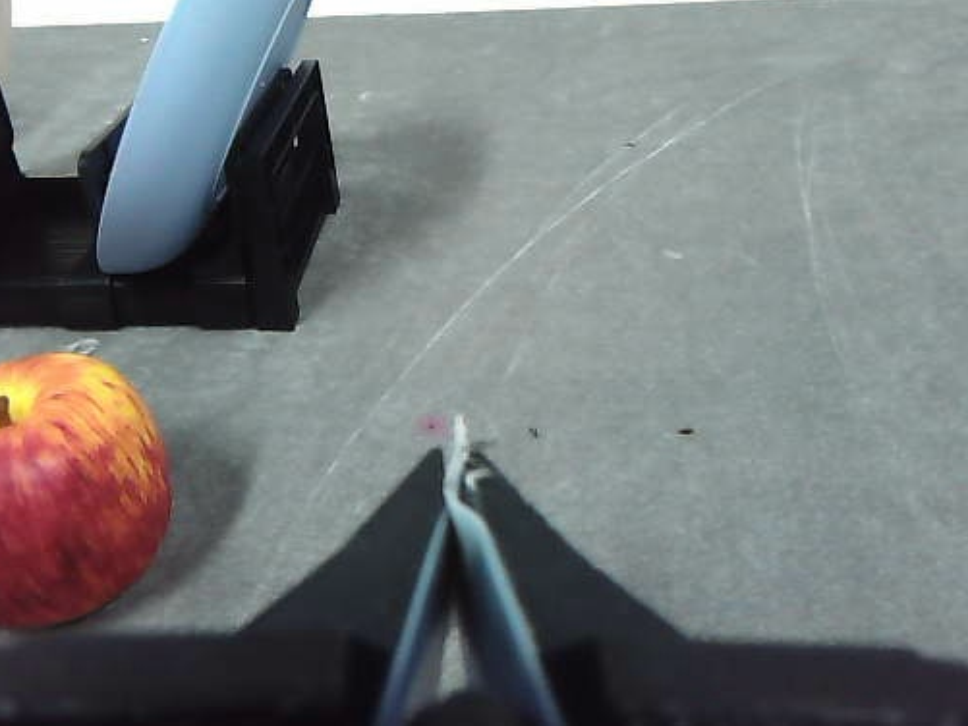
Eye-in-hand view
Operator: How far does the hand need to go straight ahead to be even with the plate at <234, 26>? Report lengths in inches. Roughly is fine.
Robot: 7 in
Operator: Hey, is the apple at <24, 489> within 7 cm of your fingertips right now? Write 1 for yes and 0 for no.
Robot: 0
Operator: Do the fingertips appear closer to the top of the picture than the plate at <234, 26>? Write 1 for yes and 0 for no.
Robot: 0
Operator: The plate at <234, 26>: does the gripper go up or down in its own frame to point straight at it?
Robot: up
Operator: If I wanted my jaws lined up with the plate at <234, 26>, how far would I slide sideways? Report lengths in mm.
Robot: left: 74 mm
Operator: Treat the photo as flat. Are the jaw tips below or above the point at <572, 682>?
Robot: above
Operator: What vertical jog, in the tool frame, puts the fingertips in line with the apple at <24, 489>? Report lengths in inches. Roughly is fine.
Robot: down: 2 in
